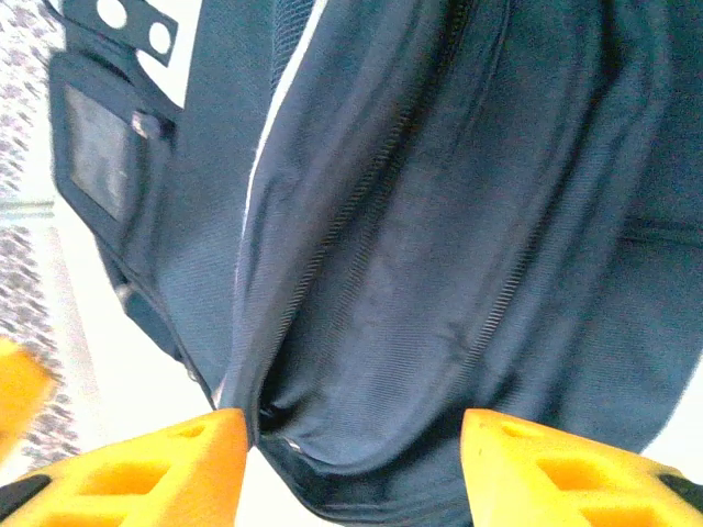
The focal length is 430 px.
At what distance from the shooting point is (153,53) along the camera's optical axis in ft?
0.806

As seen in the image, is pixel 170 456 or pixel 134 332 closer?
pixel 170 456

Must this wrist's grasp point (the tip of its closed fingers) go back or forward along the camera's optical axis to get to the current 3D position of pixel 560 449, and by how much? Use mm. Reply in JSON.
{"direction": "back", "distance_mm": 22}

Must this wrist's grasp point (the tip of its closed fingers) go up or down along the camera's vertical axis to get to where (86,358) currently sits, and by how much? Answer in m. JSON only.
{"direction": "down", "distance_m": 0.118}

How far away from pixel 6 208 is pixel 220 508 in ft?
2.805

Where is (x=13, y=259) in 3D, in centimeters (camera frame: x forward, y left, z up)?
(71.4, 56.5, 1.4)

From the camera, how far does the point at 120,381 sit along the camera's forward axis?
0.600 m

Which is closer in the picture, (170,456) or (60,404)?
(170,456)

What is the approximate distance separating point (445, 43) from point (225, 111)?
4.72 inches

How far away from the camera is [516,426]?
0.265 ft

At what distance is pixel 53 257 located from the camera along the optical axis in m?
0.751

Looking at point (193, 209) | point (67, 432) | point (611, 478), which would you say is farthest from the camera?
point (67, 432)

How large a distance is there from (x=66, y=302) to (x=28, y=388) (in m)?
0.696

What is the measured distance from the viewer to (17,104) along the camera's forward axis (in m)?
0.542

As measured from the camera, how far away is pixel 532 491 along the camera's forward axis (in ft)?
0.199

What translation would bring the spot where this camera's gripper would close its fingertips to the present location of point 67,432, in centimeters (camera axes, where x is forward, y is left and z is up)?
(58.0, 44.8, -22.3)

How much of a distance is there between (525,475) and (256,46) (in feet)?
0.587

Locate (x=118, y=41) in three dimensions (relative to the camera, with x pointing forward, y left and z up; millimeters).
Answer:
(260, 142, 138)

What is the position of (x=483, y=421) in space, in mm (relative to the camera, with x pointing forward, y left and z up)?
(82, -25, -29)

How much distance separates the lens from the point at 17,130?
0.581 meters

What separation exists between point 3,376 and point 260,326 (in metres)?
0.092

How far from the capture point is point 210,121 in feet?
0.674

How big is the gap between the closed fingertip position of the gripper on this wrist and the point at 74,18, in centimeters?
31.9

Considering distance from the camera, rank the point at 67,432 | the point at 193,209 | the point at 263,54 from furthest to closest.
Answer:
the point at 67,432 > the point at 193,209 > the point at 263,54

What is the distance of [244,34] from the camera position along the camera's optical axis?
7.07 inches

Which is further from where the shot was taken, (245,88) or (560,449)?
(245,88)

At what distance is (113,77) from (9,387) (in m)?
0.207
